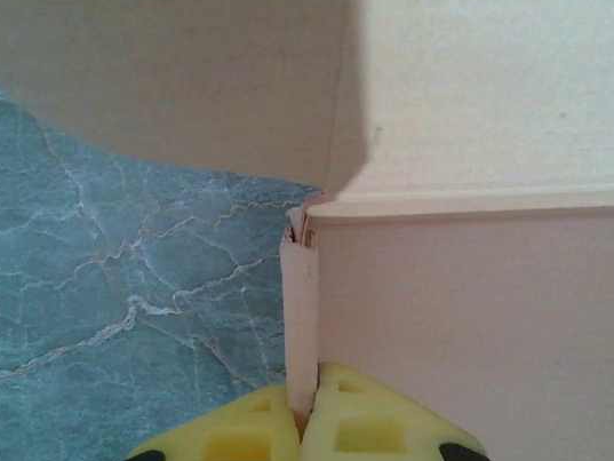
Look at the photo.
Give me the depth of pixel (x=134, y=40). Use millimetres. 115 millimetres.
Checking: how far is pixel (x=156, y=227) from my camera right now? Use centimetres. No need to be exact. 12 centimetres.
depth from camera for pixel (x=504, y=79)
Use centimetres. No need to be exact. 12 centimetres.
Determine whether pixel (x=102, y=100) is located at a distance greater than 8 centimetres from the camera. Yes.
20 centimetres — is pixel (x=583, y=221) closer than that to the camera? Yes.
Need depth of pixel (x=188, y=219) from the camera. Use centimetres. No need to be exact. 12 centimetres.
